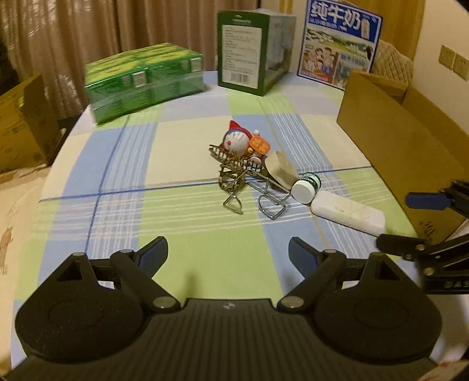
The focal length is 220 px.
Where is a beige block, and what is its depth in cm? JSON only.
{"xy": [281, 170], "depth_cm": 27.0}
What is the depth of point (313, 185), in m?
0.265
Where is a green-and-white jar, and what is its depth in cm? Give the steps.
Pixel: (306, 188)
Edges: (296, 181), (316, 194)
Apparent size = √((316 − 296)² + (194 − 181)²) = 24 px
Real size ≈ 3.0 cm
Distance = focal length × real size ÷ apparent size = 220 × 3.0 ÷ 24 = 27.5 cm
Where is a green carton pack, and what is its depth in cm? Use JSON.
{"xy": [144, 79], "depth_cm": 38.7}
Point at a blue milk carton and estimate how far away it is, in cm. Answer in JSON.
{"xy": [341, 44], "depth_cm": 47.0}
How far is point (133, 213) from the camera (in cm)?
26.0
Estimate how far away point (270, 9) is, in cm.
88.7
